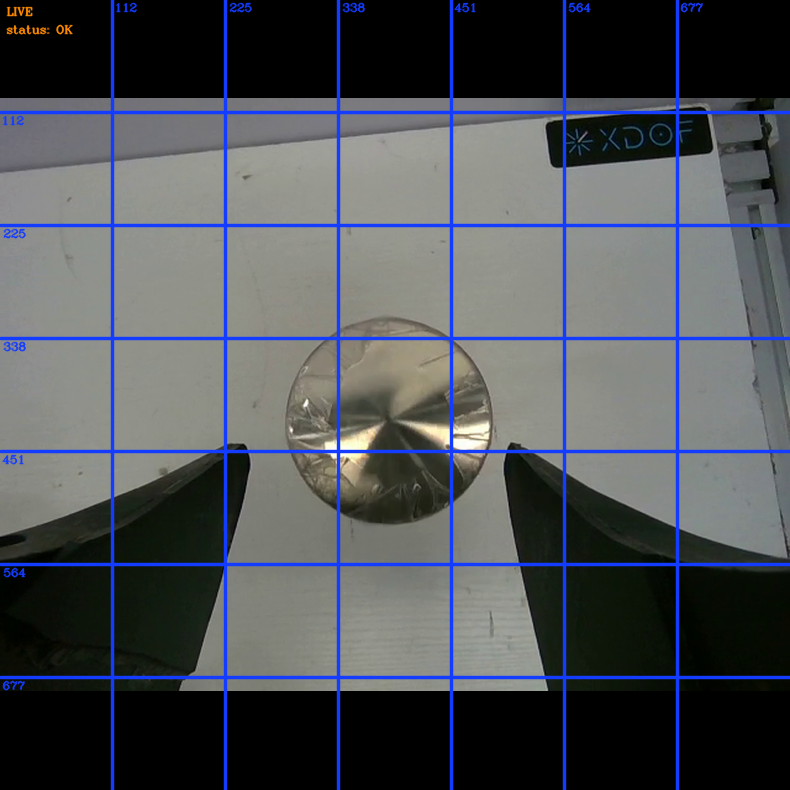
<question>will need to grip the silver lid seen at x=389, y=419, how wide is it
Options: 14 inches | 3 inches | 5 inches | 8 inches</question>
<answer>3 inches</answer>
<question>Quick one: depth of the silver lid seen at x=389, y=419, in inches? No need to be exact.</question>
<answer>6 inches</answer>
